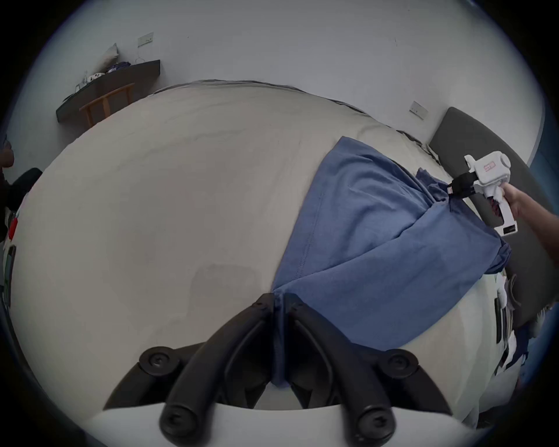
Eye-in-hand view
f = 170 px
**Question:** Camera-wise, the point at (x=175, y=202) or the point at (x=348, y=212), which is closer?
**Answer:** The point at (x=175, y=202)

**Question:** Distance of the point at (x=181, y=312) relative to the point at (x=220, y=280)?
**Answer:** About 3.8 cm

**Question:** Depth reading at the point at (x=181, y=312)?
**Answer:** About 9.4 cm

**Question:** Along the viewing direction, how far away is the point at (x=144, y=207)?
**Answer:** About 13.8 cm

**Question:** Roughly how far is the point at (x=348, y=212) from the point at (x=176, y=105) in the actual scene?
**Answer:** About 56.9 cm

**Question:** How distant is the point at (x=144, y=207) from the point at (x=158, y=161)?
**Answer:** About 8.9 cm

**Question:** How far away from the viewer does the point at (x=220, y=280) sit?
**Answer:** About 11.5 cm

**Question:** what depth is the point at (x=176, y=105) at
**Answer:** About 36.2 cm

